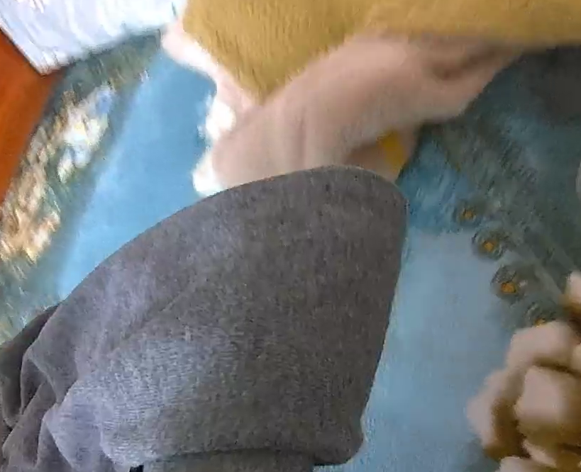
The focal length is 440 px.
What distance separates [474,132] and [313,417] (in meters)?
0.288

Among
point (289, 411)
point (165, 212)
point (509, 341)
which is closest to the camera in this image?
point (289, 411)

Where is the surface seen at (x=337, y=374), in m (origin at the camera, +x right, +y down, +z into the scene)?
(0.011, 0.031, 0.096)

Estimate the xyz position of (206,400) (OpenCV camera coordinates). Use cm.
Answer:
(-1.7, 3.5, 8.7)

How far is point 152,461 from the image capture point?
0.272 ft

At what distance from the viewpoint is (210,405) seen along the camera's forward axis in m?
0.086

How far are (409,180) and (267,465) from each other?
0.917 ft

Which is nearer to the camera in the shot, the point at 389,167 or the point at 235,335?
the point at 235,335

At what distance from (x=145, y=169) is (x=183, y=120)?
8.5 centimetres

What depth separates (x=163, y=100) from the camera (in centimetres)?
61.8

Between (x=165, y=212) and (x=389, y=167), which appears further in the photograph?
(x=165, y=212)

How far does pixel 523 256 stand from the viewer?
0.255 meters

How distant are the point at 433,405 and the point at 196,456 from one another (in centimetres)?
20.9

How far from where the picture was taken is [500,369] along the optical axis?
0.235 metres

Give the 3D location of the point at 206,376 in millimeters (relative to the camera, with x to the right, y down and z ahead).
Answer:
(-18, 31, 91)

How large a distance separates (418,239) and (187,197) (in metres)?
0.277

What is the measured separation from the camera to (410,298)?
29.1 centimetres

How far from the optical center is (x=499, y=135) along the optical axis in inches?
11.68

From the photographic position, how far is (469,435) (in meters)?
0.227

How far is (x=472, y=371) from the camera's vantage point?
0.244 metres

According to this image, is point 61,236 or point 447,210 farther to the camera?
point 61,236

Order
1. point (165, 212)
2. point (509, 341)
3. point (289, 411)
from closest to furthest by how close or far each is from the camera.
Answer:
point (289, 411), point (509, 341), point (165, 212)

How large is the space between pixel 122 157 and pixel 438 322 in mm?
520
